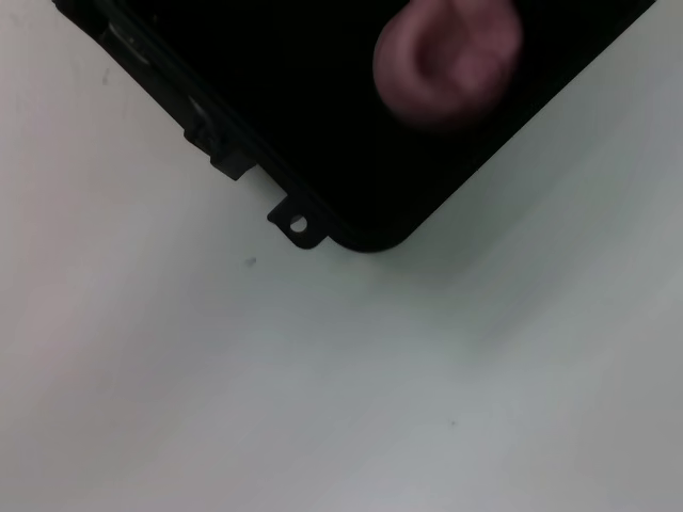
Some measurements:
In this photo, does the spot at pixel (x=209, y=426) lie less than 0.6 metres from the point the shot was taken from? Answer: Yep.
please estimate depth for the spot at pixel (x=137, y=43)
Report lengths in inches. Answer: 9.3 inches.
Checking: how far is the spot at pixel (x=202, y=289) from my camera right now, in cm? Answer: 32.2 centimetres.
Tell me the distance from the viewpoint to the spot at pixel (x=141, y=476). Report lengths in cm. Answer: 32.2 centimetres.
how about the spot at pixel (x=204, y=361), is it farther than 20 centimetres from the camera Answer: Yep.
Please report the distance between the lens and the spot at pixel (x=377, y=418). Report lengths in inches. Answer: 12.6 inches.
